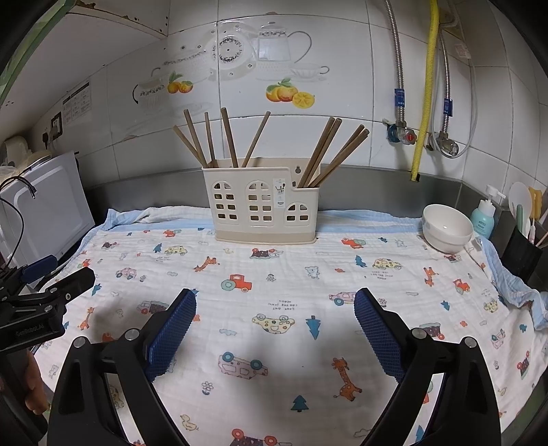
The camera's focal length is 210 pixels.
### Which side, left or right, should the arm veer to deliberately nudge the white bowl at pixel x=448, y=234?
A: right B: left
A: right

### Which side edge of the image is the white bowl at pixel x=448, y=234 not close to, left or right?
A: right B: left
B: left

